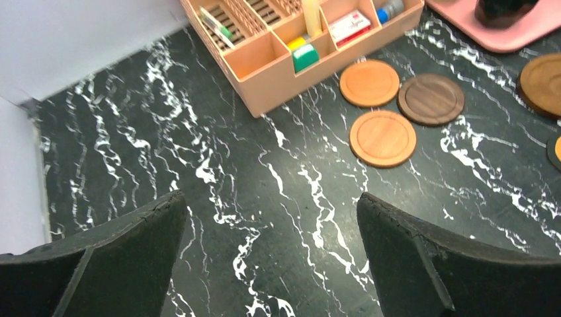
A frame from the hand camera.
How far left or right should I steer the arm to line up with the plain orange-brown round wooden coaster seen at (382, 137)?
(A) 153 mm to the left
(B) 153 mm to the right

B

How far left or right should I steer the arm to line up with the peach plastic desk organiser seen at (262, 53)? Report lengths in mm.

18 mm to the left

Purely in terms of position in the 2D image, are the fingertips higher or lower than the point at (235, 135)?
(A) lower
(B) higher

A

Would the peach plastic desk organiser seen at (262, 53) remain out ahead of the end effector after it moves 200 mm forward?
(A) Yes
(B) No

A

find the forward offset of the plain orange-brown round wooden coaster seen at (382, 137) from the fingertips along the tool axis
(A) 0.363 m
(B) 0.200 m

B

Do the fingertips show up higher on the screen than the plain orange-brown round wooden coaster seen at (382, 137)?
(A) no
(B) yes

A

